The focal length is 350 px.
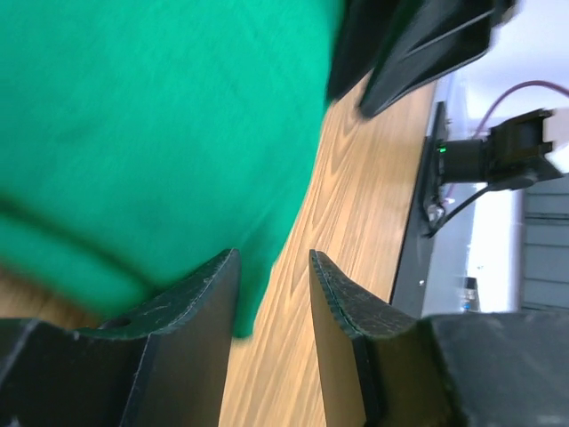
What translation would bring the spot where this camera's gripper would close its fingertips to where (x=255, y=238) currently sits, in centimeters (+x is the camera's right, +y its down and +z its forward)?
(-0.9, -0.7, 1.4)

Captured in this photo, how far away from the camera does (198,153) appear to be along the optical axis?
0.429 feet

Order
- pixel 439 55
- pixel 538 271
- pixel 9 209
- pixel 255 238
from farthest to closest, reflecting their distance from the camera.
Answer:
pixel 538 271
pixel 439 55
pixel 255 238
pixel 9 209

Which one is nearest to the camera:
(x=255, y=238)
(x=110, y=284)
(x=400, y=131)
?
(x=110, y=284)

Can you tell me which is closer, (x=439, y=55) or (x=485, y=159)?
(x=439, y=55)

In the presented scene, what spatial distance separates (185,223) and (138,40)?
6.2 cm

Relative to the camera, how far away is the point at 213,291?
0.345ft

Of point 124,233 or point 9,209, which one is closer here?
point 9,209

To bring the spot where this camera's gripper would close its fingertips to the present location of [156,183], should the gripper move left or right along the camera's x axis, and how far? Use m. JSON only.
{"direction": "left", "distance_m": 0.038}

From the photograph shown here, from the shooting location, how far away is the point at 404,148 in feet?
1.279

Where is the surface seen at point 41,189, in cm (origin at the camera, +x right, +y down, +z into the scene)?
(-6.2, -0.7, 8.7)

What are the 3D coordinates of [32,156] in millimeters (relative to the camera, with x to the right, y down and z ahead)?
(-64, -16, 86)

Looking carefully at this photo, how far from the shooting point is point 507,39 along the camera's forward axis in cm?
63.2

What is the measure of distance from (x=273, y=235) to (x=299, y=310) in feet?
0.216

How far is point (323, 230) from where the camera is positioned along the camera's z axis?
0.237 metres

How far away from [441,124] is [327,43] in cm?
39.8

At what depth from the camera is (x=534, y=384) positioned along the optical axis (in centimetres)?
3.0

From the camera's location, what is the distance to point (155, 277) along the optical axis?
0.117 m

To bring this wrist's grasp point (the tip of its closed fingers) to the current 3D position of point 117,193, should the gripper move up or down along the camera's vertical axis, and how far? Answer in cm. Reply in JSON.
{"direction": "up", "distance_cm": 2.4}

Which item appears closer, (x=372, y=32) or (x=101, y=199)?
(x=101, y=199)

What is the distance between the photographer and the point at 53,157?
90 millimetres

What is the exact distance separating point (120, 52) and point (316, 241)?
0.159 meters

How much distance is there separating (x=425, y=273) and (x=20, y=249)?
48.9 centimetres

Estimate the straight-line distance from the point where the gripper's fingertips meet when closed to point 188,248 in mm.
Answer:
37

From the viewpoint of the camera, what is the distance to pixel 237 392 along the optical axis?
0.560 ft

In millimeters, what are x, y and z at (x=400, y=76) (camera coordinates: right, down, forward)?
(60, -75, 183)
